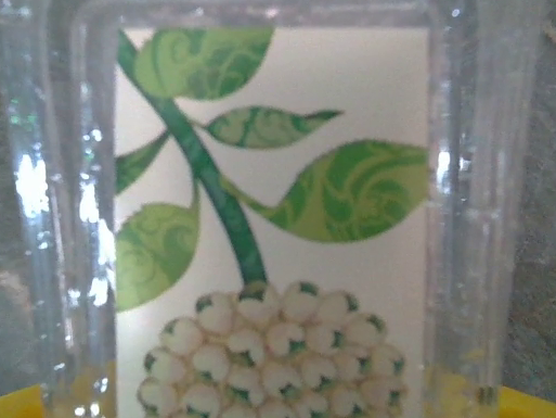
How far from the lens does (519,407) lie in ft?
0.224

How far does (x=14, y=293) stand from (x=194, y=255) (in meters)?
0.084

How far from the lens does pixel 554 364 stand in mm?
114

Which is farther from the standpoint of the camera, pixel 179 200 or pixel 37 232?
pixel 37 232

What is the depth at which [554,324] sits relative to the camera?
0.112 m

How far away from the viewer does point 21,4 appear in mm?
101

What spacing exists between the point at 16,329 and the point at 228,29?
4.11 inches

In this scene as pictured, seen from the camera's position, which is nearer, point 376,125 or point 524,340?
point 376,125

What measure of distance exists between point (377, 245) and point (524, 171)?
7.2 cm

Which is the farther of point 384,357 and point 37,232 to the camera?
point 37,232

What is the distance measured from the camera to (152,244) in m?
0.055

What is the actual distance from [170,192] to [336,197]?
0.84 inches

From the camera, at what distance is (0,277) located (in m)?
0.111

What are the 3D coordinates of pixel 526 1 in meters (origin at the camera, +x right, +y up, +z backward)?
(0.058, 0.048, -0.100)

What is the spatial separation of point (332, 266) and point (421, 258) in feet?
0.037

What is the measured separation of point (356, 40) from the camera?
53mm

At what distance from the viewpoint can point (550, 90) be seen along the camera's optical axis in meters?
0.104

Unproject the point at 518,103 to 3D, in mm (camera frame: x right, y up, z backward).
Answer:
(58, 25, -103)

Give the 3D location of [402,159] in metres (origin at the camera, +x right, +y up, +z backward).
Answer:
(0.016, 0.006, -0.054)

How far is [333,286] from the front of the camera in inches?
2.17

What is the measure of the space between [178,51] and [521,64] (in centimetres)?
8.8
